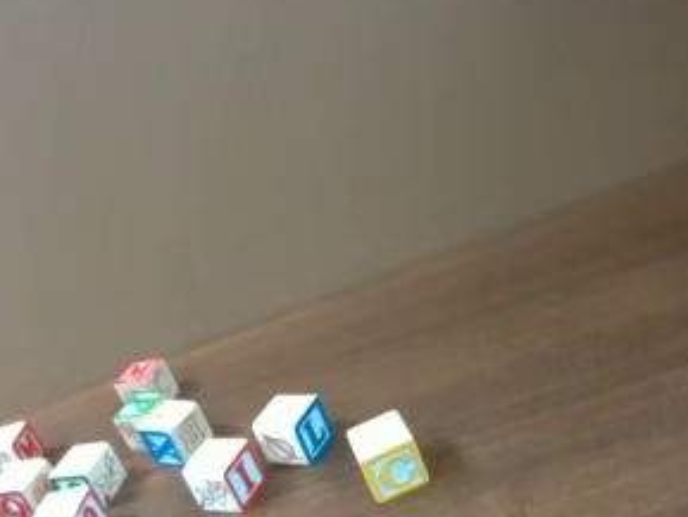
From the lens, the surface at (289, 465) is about 443 millimeters away.
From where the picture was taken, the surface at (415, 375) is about 484 millimeters away.
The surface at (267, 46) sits 570 millimeters from the camera.
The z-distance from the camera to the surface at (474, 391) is 445 millimeters.
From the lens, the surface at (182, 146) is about 590 millimeters away.
